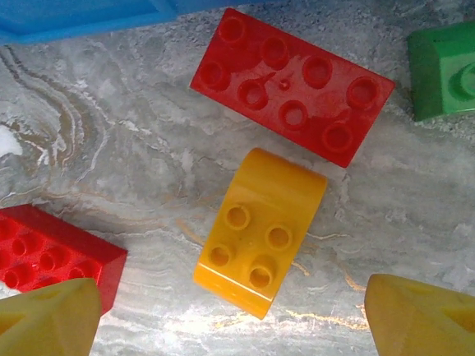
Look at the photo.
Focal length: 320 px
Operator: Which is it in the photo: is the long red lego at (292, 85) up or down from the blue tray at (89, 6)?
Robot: down
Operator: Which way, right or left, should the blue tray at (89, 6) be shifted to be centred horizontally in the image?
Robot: right
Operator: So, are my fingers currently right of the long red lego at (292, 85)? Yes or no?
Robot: no
